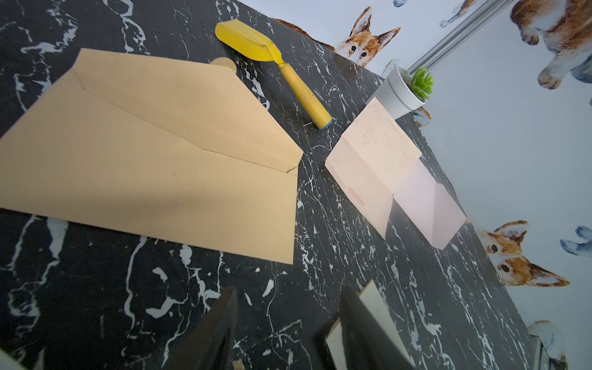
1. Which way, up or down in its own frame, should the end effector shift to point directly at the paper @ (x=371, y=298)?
Down.
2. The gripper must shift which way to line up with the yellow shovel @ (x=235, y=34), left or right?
Left.
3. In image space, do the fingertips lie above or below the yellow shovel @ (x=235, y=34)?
Below.
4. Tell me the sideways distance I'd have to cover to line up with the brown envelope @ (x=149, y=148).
117 millimetres left.
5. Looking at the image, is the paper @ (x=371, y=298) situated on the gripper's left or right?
Right.
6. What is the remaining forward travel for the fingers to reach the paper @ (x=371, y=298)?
92 millimetres.
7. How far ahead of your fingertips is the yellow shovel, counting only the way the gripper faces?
264 millimetres.
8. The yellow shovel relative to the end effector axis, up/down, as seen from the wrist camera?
126 millimetres up.
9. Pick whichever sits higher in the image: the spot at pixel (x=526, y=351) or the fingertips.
The fingertips.
